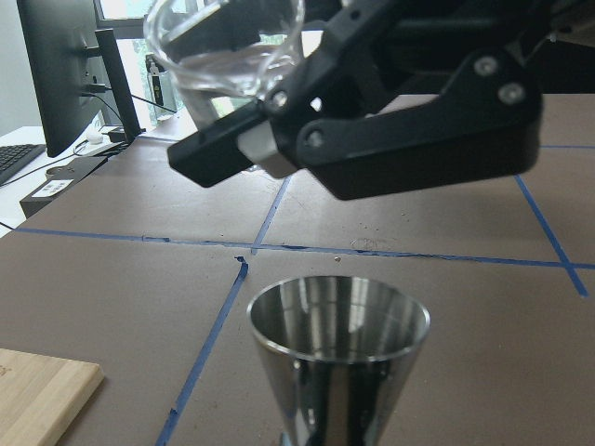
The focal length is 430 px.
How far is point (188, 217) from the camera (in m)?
0.690
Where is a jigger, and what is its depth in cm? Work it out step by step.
Location: (341, 371)
Edges: (262, 360), (414, 360)
Span in pixels = 414 - 262 = 152 px
True span ≈ 6.2 cm
Distance = focal length · true span / span in pixels = 430 · 6.2 / 152 = 17.5 cm
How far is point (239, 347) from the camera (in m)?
0.447
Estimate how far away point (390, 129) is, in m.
0.114
